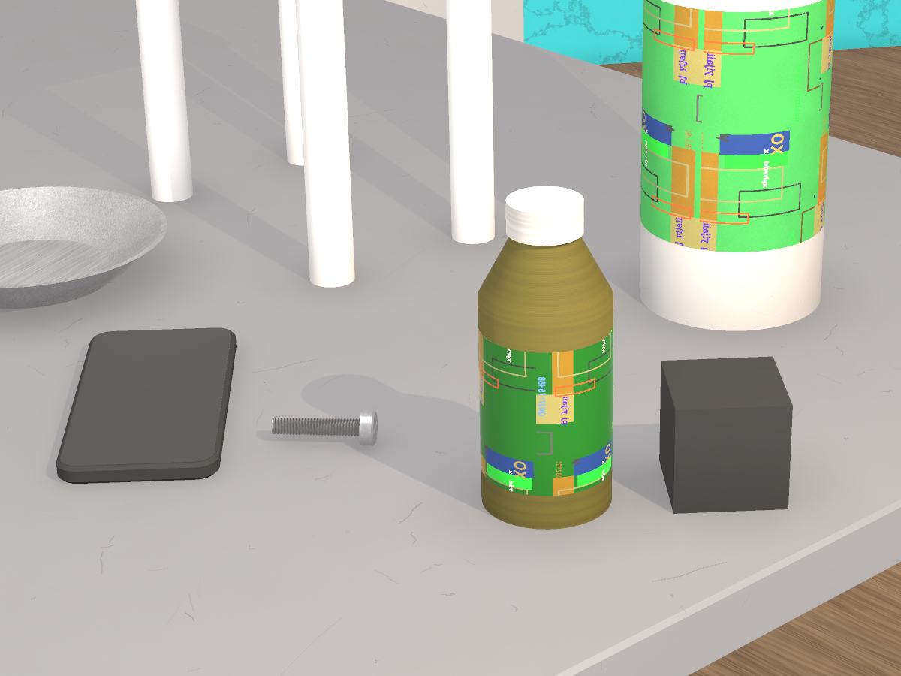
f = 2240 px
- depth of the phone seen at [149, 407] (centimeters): 98
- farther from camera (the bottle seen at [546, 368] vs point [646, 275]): point [646, 275]
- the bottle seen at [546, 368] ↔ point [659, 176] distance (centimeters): 22
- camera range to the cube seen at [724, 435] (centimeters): 88
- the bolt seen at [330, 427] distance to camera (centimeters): 96
